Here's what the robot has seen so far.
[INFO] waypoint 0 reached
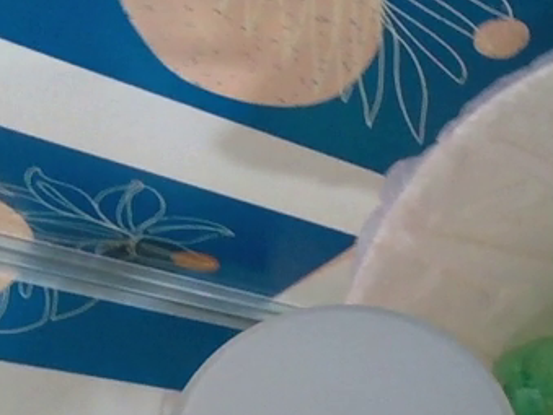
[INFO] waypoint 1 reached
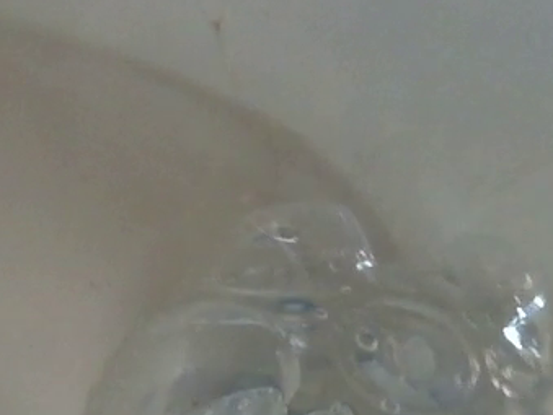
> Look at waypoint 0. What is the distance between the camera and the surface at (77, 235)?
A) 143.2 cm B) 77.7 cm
B
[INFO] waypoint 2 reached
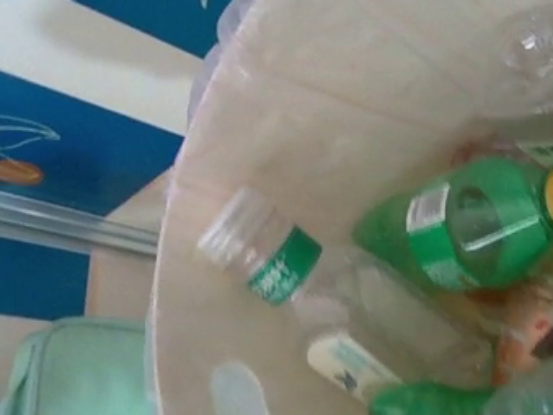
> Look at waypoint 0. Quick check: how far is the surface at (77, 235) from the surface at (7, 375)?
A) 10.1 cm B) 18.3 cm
B
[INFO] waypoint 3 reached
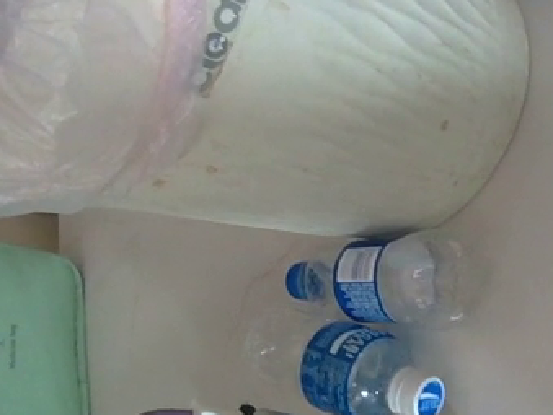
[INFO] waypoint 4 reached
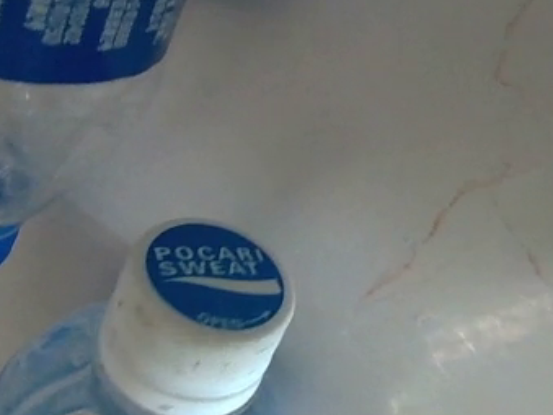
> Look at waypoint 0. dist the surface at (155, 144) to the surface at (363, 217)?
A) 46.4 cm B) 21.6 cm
B
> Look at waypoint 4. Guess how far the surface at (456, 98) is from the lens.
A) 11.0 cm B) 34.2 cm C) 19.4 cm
A
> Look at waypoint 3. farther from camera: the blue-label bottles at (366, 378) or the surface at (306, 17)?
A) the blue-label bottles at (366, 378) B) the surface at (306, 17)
A
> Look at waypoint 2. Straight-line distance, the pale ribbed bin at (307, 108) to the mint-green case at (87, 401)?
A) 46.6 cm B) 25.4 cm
A
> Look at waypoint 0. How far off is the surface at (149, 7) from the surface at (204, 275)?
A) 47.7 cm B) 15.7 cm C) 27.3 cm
A
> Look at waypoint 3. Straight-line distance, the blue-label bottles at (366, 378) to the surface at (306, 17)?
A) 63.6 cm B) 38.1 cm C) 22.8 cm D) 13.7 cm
C
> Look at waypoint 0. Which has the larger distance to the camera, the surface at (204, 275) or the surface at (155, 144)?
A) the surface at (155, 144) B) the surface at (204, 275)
B
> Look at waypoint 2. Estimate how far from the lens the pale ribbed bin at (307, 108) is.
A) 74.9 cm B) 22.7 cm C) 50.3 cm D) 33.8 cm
D
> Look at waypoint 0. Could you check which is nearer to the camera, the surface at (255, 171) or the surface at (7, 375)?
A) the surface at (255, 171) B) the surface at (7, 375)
A
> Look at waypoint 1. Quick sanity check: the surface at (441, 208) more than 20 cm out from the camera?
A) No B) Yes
A
